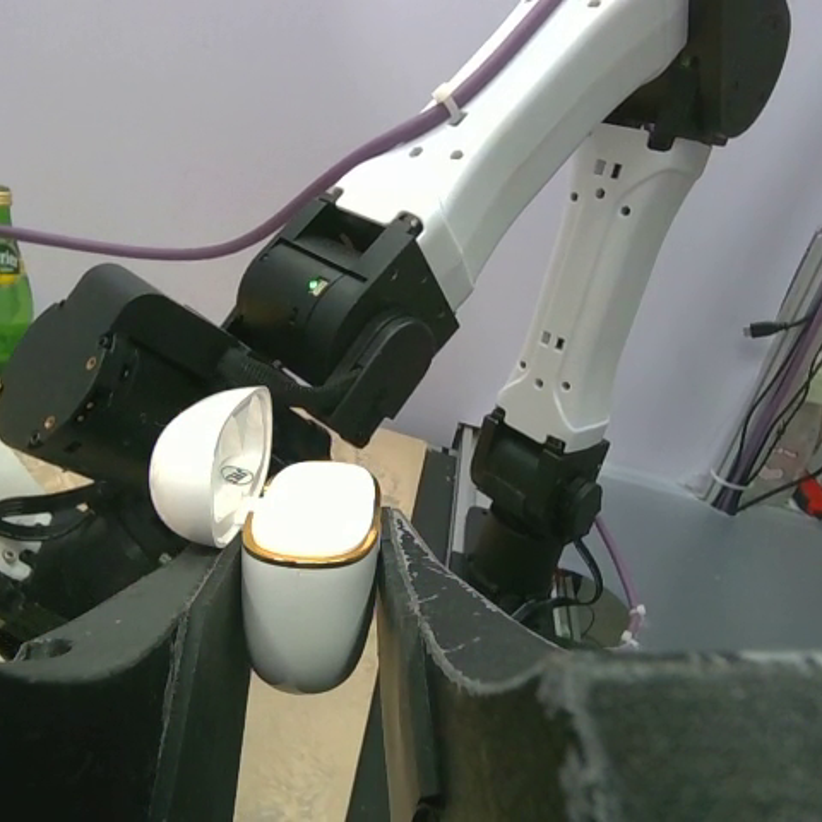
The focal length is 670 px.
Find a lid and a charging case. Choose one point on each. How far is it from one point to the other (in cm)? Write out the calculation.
Lid: at (211, 454), depth ~ 10.6 cm
Charging case: at (305, 526), depth ~ 10.9 cm
Offset in the image plane ~ 1.9 cm
Depth offset = 10.9 - 10.6 = 0.3 cm
Total distance = sqrt(offset in the image plane**2 + depth offset**2) = sqrt(1.9**2 + 0.3**2) = 1.9 cm
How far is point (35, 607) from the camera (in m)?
0.250
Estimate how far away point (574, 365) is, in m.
0.414
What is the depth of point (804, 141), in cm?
61.9
